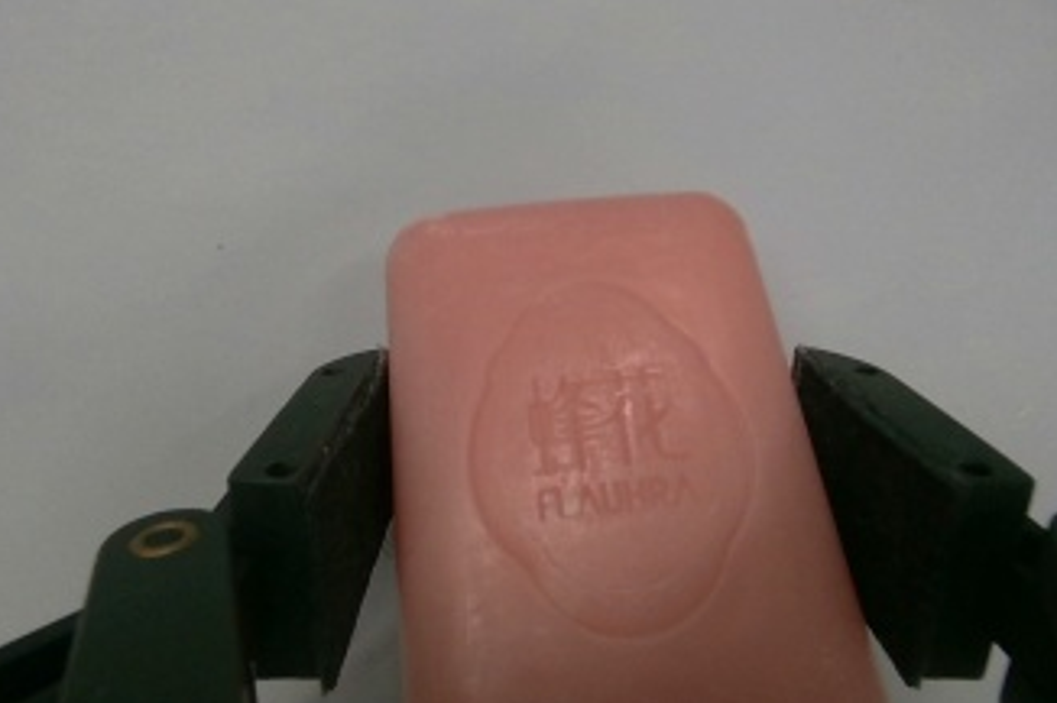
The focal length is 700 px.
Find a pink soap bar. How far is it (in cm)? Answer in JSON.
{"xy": [633, 610], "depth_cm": 6.9}
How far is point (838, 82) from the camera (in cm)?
14.3
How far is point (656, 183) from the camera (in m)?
0.133
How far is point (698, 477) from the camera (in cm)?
7.3
